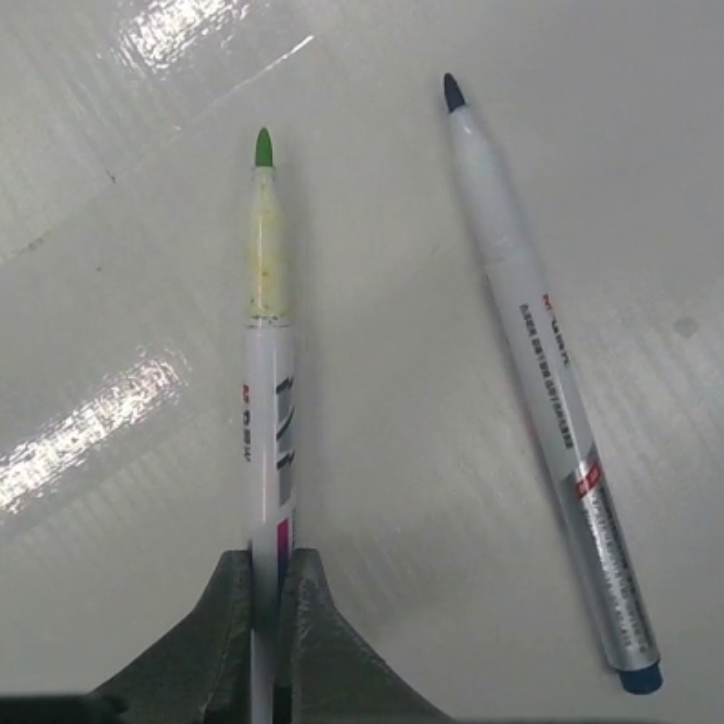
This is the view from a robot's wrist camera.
**in the frame, does the blue cap at (644, 681) sit left or right of the pen at (514, 273)?**
right

**The blue cap at (644, 681) doesn't move. Which direction in the frame, up or down, does the pen at (514, 273) have to travel to reach it?**
down

